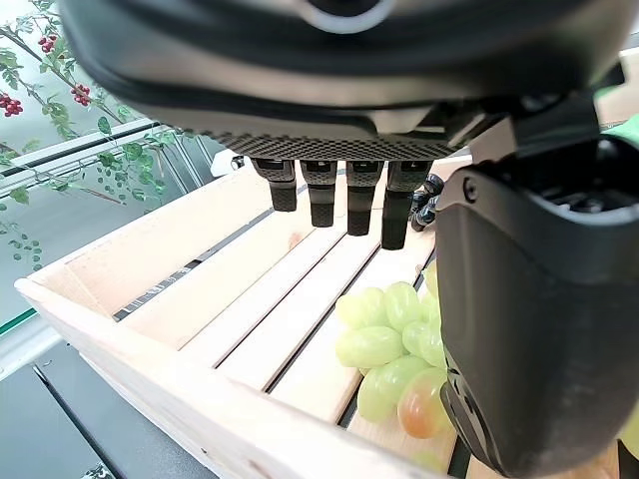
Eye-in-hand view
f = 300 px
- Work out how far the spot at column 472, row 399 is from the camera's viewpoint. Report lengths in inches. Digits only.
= 3
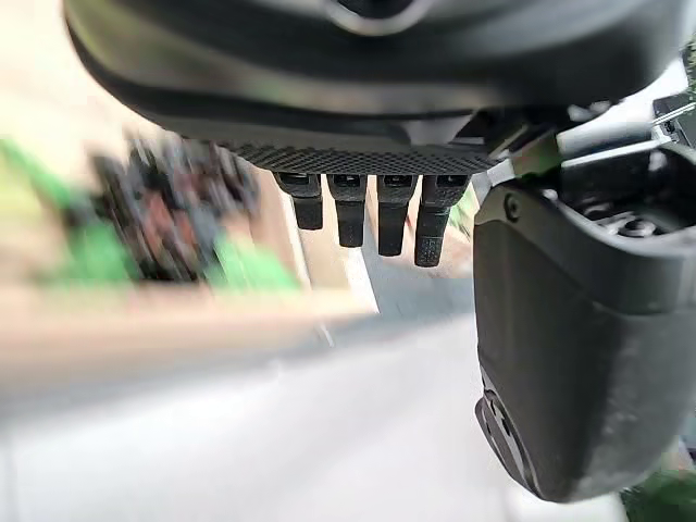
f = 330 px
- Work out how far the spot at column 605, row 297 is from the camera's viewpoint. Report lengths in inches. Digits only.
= 2
